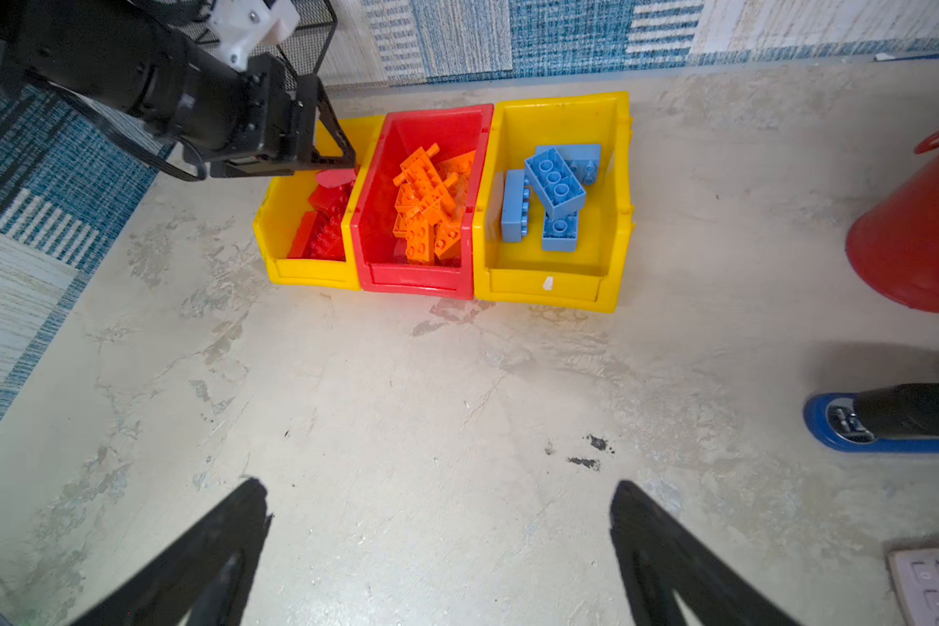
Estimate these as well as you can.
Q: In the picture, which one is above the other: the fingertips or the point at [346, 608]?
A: The fingertips
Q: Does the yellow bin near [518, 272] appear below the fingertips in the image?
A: Nope
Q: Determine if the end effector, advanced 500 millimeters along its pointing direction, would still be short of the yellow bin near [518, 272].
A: Nope
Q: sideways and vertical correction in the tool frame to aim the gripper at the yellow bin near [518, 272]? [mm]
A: Right 74 millimeters / down 25 millimeters
